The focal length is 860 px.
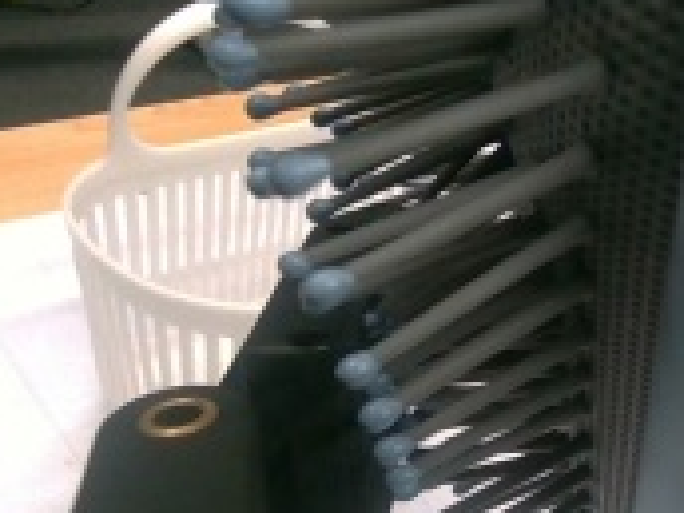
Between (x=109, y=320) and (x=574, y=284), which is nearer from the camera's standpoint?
(x=574, y=284)

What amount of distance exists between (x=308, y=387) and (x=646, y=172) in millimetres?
40

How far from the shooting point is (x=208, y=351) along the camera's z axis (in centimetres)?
26.0

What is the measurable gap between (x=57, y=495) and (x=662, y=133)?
0.286 metres

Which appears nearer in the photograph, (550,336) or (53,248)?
(550,336)

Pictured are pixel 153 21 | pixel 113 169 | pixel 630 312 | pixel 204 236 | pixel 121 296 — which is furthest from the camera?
pixel 153 21

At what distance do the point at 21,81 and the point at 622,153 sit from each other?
184.8 centimetres

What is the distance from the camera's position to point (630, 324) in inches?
2.76

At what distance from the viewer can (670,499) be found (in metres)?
0.080

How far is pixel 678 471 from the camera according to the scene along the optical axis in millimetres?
76

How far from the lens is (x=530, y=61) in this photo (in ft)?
0.226

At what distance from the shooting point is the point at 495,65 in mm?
73

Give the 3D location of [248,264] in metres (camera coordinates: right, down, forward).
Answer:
(-0.035, 0.004, 0.357)

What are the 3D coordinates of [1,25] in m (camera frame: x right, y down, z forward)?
(-0.660, -0.455, 1.932)

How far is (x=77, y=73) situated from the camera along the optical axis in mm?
1831

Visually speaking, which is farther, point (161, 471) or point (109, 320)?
point (109, 320)

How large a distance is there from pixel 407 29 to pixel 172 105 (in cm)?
49.5

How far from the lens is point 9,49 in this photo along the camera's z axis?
1864mm

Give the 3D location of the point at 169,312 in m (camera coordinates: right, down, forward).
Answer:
(-0.047, 0.016, 0.254)

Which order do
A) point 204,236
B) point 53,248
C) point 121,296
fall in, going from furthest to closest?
point 53,248, point 204,236, point 121,296

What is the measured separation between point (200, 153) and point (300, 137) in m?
0.038

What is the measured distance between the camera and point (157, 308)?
25.6cm

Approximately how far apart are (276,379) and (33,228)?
0.351 metres
